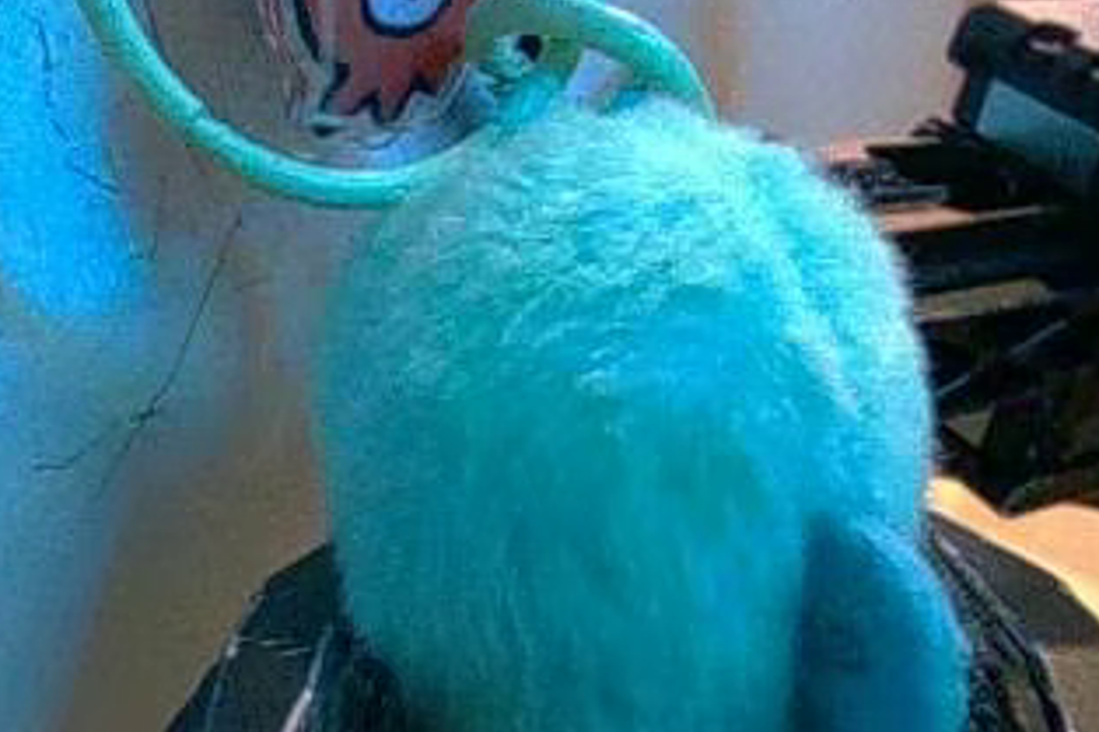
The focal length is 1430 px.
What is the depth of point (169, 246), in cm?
12.0
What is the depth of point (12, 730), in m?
0.119
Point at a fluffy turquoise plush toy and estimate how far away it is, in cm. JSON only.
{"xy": [624, 408], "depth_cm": 7.5}
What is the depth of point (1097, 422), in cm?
16.3
